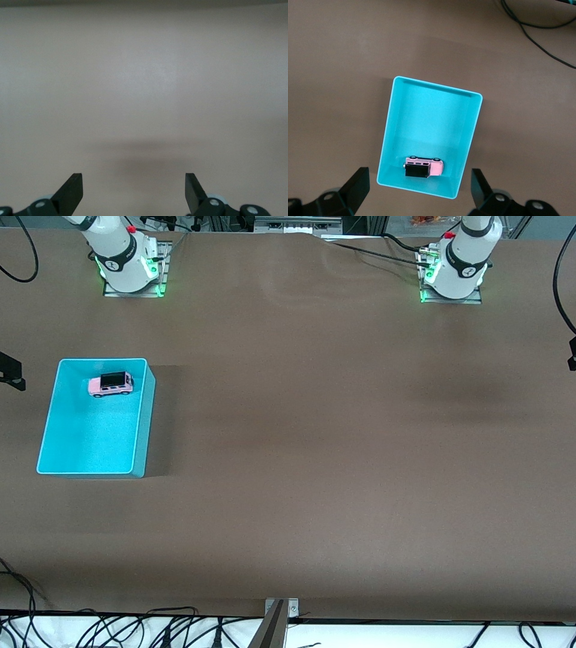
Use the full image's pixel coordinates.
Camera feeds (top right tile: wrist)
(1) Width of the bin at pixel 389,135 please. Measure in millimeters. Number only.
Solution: 243
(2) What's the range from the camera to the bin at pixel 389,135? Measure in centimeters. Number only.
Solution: 53
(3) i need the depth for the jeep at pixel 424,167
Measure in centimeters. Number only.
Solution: 55
